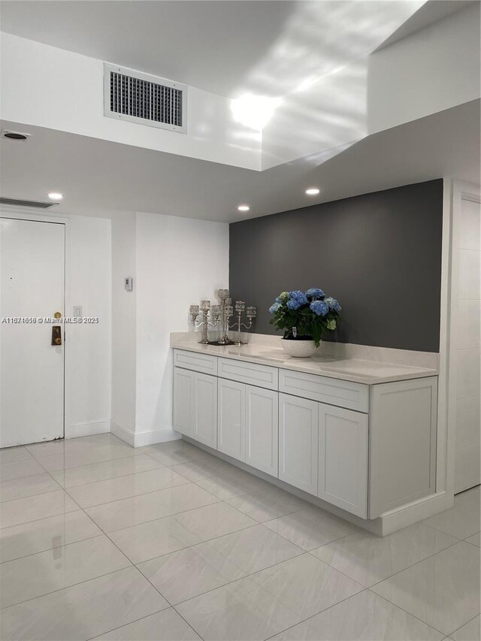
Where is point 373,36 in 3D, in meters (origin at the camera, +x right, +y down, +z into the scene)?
(0.58, -1.24, 2.15)

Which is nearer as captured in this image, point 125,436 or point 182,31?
point 182,31

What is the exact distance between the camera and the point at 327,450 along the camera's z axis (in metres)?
2.95

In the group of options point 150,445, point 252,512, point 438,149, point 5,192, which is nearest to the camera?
point 438,149

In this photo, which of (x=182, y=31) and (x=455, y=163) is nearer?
(x=182, y=31)

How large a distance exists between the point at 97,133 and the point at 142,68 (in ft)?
1.31

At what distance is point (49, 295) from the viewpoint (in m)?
4.54

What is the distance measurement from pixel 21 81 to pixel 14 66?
0.06 m

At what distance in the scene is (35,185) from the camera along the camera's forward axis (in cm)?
348

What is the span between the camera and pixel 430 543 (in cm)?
270

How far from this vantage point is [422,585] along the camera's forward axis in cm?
230

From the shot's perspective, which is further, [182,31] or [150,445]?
[150,445]

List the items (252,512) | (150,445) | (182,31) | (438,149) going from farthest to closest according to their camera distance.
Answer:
(150,445) > (252,512) > (438,149) > (182,31)

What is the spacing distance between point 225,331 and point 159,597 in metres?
2.67

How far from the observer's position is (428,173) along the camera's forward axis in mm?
2938

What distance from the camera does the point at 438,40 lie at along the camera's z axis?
203 cm

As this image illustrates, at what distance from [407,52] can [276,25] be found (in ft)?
1.93

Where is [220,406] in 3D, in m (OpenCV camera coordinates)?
(-0.16, 0.68, 3.90)

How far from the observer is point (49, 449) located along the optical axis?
4328 millimetres

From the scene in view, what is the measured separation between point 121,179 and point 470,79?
212 centimetres

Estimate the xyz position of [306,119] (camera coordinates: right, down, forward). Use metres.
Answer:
(0.36, -1.09, 2.67)

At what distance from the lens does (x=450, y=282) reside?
308 cm

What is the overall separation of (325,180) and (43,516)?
272 cm
